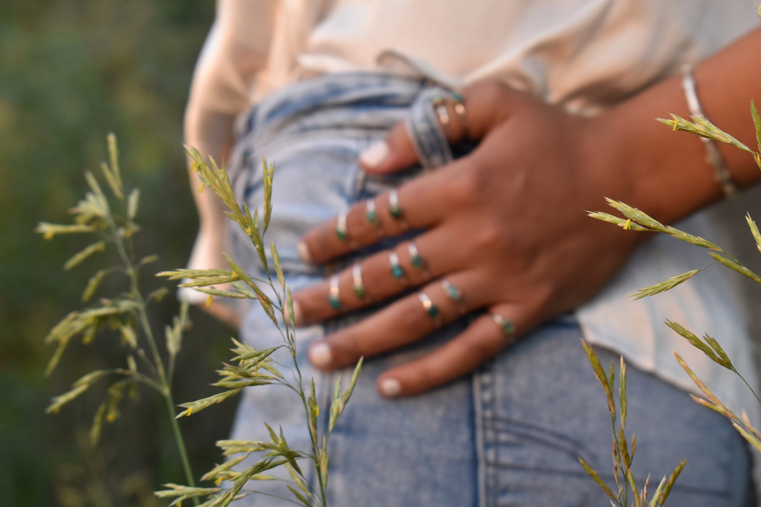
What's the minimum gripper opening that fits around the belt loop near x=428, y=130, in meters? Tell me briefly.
The breadth of the belt loop near x=428, y=130 is about 0.015 meters.
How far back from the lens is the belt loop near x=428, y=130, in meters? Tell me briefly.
The distance between the lens and the belt loop near x=428, y=130 is 0.386 meters.
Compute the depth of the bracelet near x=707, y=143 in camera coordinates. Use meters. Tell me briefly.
In this image, the depth of the bracelet near x=707, y=143 is roughly 0.365 meters.
